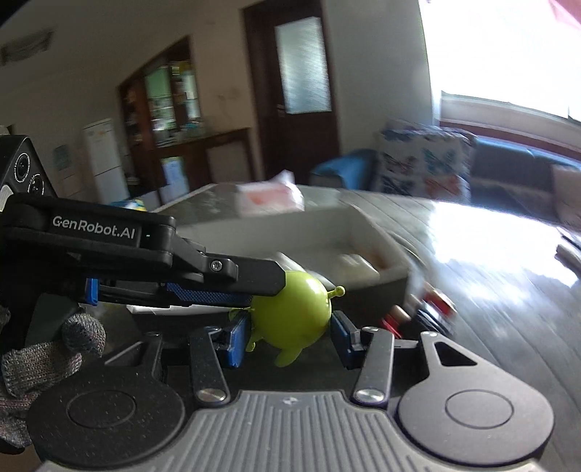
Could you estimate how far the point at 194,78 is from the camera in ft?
8.27

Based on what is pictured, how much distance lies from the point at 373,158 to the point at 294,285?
171.9cm

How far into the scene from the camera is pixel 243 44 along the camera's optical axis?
2.04m

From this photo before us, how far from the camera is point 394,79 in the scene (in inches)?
62.15

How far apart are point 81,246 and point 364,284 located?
214 mm

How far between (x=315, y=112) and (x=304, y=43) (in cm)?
74.4

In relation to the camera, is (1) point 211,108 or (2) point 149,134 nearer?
(1) point 211,108

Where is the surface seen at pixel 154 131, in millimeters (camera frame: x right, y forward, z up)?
(-2237, 3704, 1957)

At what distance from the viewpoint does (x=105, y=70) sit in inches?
120.95

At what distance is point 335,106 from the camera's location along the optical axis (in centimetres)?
193.0

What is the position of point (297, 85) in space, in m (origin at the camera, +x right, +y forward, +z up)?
(0.065, 2.329, 1.645)

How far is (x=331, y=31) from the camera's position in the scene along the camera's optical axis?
62.58 inches

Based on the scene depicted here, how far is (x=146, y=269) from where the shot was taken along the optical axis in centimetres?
9.4

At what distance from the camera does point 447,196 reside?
52.24 inches

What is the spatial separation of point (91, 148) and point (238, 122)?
253.2 centimetres

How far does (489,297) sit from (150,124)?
15.449 ft

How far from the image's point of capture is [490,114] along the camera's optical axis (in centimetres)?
163.6

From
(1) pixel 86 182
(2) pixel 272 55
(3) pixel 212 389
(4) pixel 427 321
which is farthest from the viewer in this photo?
(1) pixel 86 182

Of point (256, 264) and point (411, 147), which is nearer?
point (256, 264)

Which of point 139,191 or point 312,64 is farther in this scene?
point 139,191

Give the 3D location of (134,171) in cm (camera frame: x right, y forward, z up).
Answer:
(-269.5, 395.6, 136.6)

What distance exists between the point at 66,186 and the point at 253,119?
3.47 metres

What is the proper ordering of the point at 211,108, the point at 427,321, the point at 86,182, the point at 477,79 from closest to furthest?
the point at 427,321 → the point at 477,79 → the point at 211,108 → the point at 86,182
